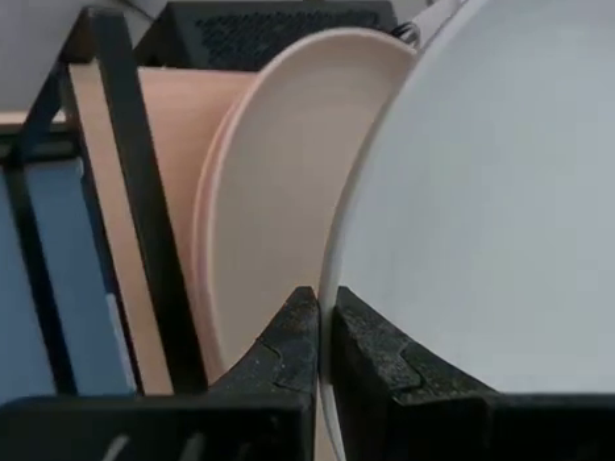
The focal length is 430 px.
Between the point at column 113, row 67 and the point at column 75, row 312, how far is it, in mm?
Close to 191 millimeters.

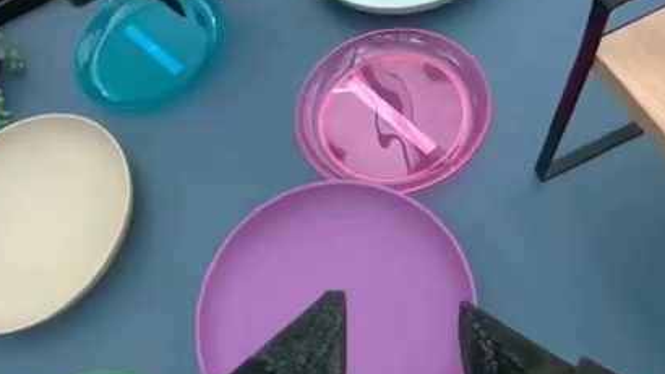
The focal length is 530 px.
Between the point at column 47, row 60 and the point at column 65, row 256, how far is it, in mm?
Close to 235 millimeters.

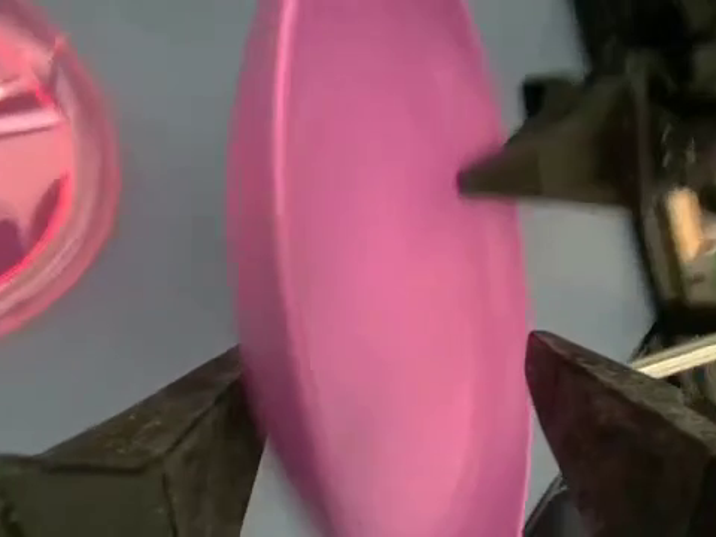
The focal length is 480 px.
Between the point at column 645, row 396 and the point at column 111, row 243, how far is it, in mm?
Close to 226 millimeters.

